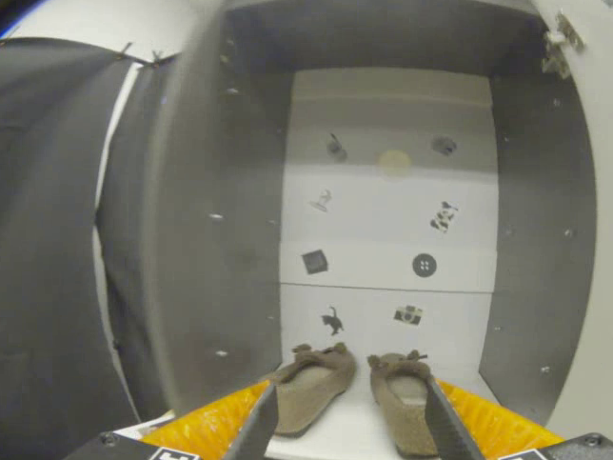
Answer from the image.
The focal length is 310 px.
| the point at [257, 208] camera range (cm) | 40.2 |
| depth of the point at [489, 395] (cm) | 30.5 |
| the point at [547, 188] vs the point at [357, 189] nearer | point at [547, 188] |
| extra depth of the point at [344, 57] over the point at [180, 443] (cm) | 36.7 |
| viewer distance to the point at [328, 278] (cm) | 45.9 |
